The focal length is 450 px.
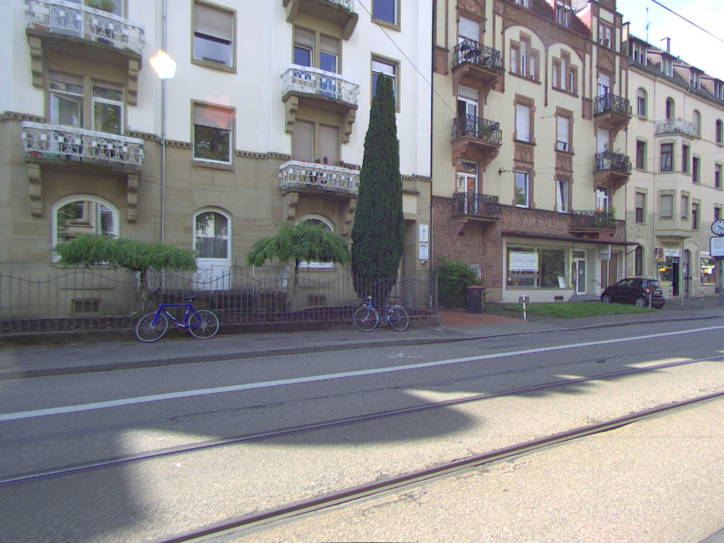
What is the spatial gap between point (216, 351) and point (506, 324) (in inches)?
361

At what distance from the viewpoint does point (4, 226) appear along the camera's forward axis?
13.0m

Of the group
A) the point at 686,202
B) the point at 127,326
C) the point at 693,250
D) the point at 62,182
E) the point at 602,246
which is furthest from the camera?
the point at 693,250

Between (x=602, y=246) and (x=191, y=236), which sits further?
(x=602, y=246)

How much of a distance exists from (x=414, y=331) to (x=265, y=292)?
17.4 ft

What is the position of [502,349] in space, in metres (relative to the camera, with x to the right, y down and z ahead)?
(2.96, 1.57, 9.33)

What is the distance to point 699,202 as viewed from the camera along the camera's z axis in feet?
115

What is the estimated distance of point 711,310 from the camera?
2169cm

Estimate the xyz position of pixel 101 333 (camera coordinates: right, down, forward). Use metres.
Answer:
(-5.36, 1.22, 9.23)

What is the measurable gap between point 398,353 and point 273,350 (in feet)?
8.13

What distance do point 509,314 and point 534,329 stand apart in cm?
335

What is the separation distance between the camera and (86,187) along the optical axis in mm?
13988

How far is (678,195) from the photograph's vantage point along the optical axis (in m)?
31.3

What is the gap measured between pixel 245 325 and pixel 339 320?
2.54m

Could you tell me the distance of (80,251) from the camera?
10514 millimetres

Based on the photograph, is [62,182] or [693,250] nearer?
[62,182]

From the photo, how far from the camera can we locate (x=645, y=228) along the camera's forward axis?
30908 mm

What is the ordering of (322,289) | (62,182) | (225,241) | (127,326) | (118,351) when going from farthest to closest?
(322,289), (225,241), (62,182), (127,326), (118,351)

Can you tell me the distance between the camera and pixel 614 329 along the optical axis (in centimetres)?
1311

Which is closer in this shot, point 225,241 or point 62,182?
point 62,182

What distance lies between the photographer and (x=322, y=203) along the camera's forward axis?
1798 cm

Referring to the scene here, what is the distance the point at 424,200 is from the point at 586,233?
1233 centimetres

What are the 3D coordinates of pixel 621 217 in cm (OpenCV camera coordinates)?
(1717, -344, 2931)
